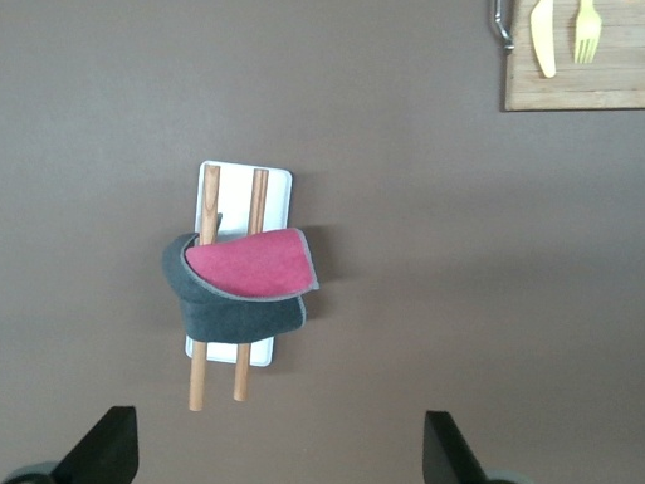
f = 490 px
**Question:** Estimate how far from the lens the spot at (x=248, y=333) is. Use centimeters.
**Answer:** 47.5 centimeters

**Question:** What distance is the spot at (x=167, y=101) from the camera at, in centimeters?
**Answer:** 54.9 centimeters

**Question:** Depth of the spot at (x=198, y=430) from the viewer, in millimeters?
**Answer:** 616 millimeters

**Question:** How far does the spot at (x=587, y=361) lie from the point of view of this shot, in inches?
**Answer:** 24.2 inches

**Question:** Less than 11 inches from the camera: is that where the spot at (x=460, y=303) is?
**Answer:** no

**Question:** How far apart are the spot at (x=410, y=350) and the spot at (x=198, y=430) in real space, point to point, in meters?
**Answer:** 0.291 meters

